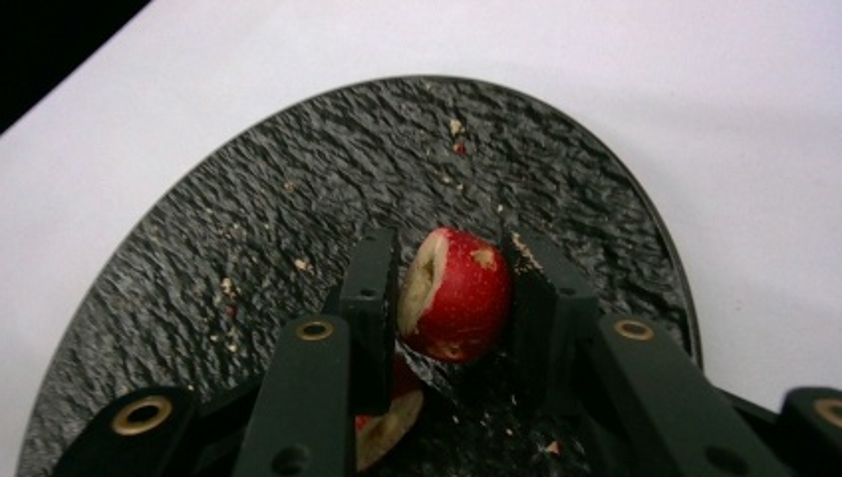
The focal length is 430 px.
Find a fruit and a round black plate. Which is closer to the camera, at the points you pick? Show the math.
Fruit: at (453, 301), depth: about 8.5 cm
Round black plate: at (364, 161), depth: about 17.0 cm
Depths: 8.5 < 17.0
Closer: fruit
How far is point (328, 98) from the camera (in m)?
0.19
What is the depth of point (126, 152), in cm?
27.9
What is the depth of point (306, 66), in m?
0.26
